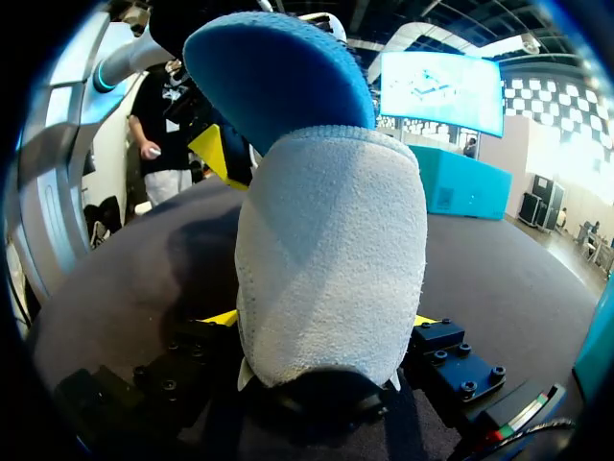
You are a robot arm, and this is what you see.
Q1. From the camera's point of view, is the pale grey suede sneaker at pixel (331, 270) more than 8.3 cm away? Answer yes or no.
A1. no

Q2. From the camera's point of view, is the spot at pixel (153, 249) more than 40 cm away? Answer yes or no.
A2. no

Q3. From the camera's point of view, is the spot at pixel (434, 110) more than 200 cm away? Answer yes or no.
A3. no

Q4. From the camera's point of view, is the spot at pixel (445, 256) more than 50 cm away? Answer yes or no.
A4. no

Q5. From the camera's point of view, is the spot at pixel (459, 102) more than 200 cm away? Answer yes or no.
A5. no

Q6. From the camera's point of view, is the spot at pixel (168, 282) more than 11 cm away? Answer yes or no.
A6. yes

